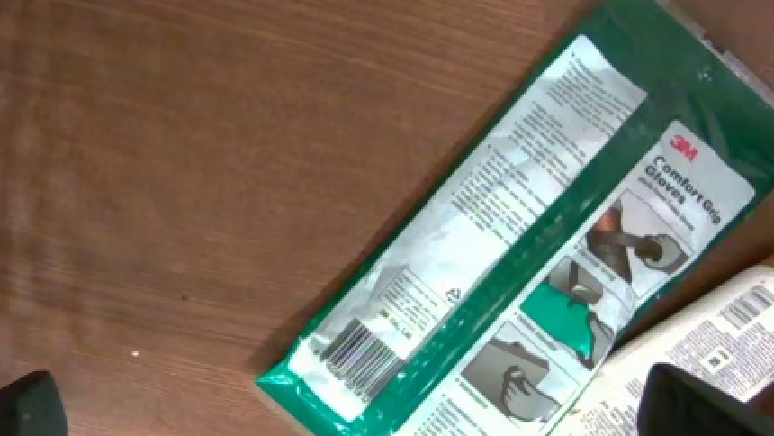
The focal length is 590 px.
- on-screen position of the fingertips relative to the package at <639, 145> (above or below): below
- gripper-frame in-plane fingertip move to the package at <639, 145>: 6.1 inches right, 1.7 inches down
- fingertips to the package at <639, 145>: 11.0 inches
